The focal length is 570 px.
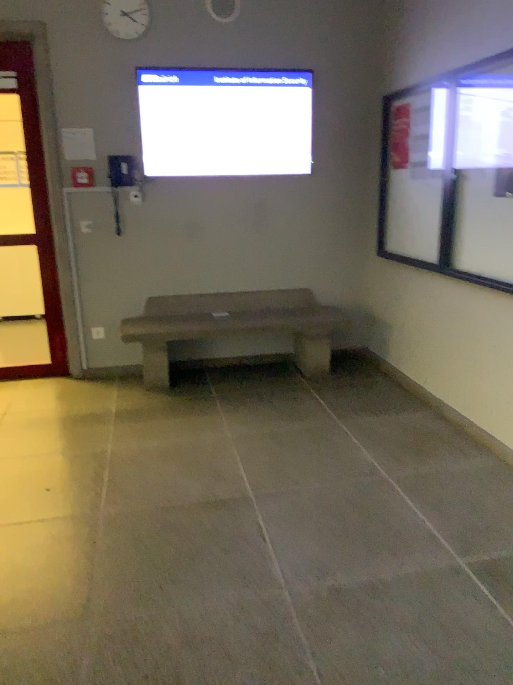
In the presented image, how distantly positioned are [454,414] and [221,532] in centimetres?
173

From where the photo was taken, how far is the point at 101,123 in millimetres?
4000

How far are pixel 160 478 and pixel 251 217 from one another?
2269 millimetres

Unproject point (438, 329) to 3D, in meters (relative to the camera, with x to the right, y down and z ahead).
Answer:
(1.16, -0.04, 3.59)

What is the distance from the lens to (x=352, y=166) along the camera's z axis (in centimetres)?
443

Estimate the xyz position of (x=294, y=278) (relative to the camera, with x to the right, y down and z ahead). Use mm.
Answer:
(309, -455, 4559)

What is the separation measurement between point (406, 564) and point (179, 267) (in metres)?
2.85

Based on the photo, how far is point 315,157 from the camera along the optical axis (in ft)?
14.2

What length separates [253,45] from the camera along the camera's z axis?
4.06m

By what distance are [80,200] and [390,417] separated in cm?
264

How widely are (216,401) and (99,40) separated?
8.50 ft

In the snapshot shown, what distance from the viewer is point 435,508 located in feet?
8.31

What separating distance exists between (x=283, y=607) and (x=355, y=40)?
392cm

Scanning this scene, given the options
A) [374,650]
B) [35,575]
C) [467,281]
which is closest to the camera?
[374,650]

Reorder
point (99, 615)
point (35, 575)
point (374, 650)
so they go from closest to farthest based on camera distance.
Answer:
1. point (374, 650)
2. point (99, 615)
3. point (35, 575)

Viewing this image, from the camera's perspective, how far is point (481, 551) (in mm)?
2232

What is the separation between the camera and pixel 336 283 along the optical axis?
15.2 ft

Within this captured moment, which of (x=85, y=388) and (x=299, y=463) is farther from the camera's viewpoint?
(x=85, y=388)

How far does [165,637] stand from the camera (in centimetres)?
185

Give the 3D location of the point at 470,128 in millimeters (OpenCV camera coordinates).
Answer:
(1159, -1112, 3061)

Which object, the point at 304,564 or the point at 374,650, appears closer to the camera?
the point at 374,650

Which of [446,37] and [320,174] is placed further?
[320,174]

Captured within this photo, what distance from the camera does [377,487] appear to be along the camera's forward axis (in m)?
2.73
